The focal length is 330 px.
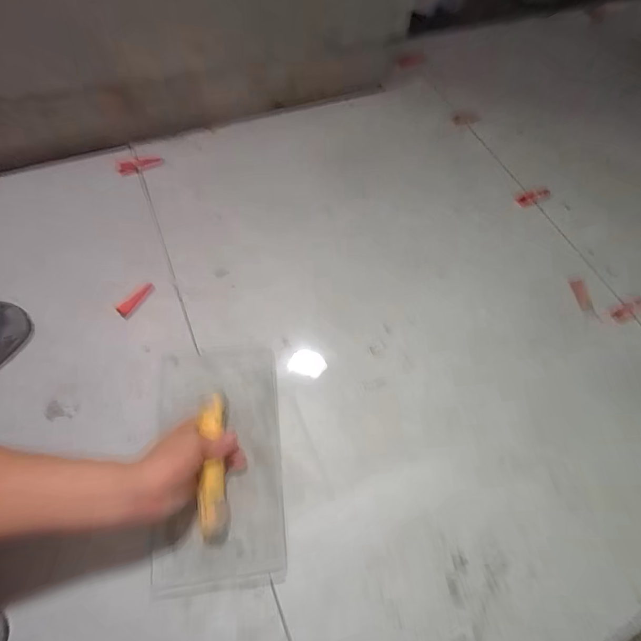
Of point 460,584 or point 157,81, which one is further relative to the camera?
point 157,81

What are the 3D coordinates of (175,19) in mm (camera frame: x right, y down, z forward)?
(-221, -459, 509)

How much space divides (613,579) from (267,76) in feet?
3.322

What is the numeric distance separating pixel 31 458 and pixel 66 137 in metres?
0.632

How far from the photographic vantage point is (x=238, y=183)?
2.285 feet

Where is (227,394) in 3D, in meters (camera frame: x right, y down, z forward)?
(-0.135, 0.107, 0.484)

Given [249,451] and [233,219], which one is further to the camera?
[233,219]

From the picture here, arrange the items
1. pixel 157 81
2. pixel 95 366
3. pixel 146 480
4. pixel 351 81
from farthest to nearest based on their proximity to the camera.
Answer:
pixel 351 81, pixel 157 81, pixel 95 366, pixel 146 480

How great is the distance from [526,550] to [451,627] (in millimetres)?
137

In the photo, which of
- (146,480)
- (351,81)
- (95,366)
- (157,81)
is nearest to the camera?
(146,480)

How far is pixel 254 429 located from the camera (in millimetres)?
467

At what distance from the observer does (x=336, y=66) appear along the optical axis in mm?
721

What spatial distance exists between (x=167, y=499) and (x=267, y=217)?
0.511 m

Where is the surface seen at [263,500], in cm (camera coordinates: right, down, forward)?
(-7.6, 24.0, 44.5)

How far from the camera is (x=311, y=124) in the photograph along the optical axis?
2.695 feet

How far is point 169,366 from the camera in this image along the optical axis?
49.6cm

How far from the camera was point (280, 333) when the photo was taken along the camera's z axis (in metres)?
0.561

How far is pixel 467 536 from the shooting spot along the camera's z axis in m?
0.456

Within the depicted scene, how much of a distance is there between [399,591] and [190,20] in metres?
0.883

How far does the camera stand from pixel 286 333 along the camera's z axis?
56.2 centimetres

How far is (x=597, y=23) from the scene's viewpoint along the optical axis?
1063mm

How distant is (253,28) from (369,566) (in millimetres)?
882

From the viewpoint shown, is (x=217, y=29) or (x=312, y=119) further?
(x=312, y=119)
